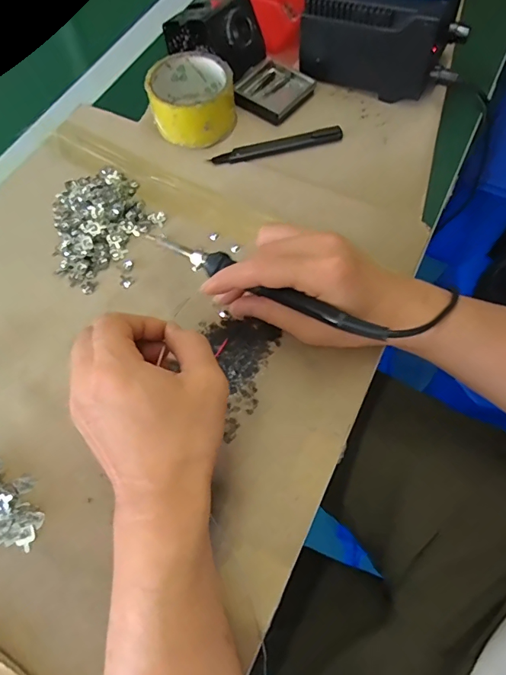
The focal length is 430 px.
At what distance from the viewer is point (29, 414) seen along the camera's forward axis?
0.336 m

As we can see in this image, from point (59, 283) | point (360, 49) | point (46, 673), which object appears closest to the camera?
point (46, 673)

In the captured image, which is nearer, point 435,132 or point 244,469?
point 244,469

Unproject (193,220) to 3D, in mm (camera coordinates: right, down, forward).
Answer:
(-56, -112, 409)

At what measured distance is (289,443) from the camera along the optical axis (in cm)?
32.2

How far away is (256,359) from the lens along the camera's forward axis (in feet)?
1.150

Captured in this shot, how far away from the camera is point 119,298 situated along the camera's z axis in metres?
0.375

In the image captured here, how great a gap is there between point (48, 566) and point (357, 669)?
289mm

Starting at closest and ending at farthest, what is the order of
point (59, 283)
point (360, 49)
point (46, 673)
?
point (46, 673) → point (59, 283) → point (360, 49)

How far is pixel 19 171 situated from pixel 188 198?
178mm

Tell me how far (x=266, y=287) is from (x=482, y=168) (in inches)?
39.01

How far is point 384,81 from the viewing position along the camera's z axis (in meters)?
0.442

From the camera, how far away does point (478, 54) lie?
26.57 inches

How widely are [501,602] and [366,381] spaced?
0.224 metres

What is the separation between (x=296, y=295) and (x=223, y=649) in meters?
0.211

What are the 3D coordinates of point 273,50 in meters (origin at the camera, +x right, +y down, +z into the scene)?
(0.024, -0.328, 0.490)

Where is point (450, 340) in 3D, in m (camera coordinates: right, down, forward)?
(0.145, 0.002, 0.313)

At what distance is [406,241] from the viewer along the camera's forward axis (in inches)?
15.62

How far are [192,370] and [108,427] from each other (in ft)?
0.183

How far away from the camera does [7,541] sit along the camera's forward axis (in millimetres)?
295

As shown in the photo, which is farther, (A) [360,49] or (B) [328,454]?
(A) [360,49]

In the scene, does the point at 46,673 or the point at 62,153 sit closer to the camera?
the point at 46,673

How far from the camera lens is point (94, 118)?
46.2cm
